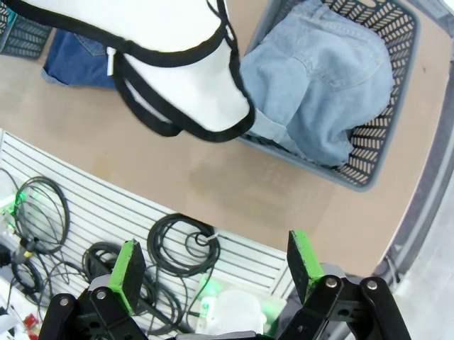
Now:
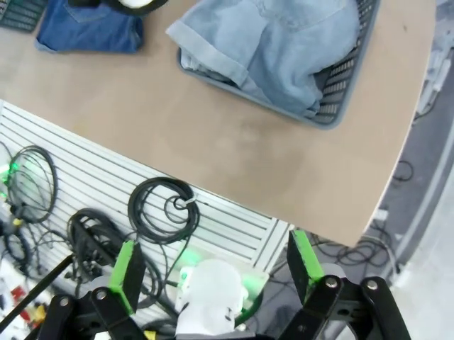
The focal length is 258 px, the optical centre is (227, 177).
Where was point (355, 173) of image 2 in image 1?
[373, 214]
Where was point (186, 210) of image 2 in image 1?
[207, 246]
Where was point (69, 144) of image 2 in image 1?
[81, 177]
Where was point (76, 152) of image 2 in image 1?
[90, 186]
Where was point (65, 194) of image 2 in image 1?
[78, 227]
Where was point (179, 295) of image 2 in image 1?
[200, 323]
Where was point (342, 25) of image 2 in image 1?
[379, 84]
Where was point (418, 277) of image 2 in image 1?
[418, 285]
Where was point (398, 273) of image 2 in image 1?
[398, 282]
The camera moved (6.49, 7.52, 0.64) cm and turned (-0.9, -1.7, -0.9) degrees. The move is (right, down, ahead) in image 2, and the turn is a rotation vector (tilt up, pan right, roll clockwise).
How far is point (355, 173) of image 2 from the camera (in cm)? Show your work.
Match in image 1: (373, 214)
Lens distortion: too large to triangulate
Estimated depth ≈ 42.7 cm
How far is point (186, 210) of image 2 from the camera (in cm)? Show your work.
Match in image 1: (207, 246)
Lens distortion: small
With the camera's turn undone = (207, 246) rotated by (0.9, 1.7, 0.9) degrees = (214, 241)
Shift in y = 241 - 210 = 31 px
Pixels from centre = 241 - 177 = 64 px
Depth = (focal length × move down - pixels from centre × move ahead) / shift = (258 × 7.52 - 64 × 0.64) / 31 = (1940.16 - 40.96) / 31 = 1899.2 / 31 = 61.3 cm
